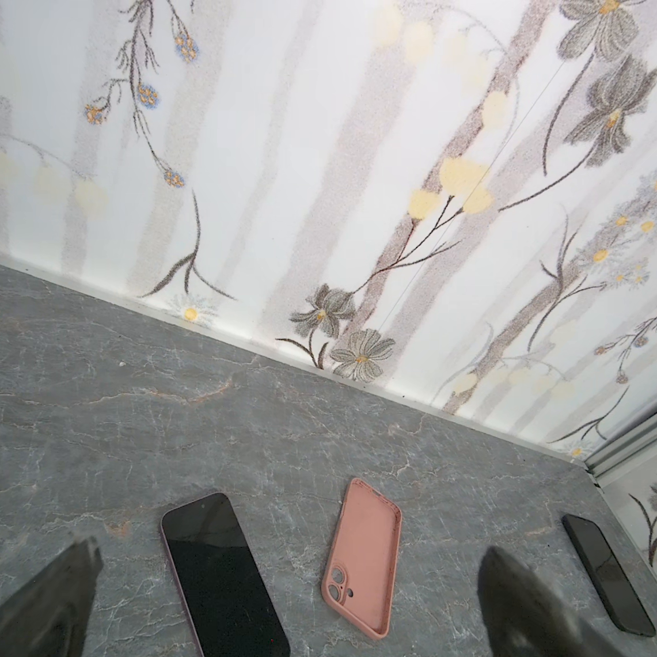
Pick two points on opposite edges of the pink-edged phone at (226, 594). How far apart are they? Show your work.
Real size ≈ 7.1 cm
Edge pixels: (185, 608), (263, 582)
Apparent size = √((263 - 185)² + (608 - 582)²) = 82 px
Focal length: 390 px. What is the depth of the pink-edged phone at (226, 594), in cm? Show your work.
Distance from the camera = focal length · real size / apparent size = 390 · 7.1 / 82 = 33.8 cm
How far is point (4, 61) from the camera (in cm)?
39.5
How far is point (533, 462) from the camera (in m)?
0.71
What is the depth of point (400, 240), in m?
0.54
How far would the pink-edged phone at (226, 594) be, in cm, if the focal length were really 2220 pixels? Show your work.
Distance from the camera = focal length · real size / apparent size = 2220 · 7.1 / 82 = 192.2 cm
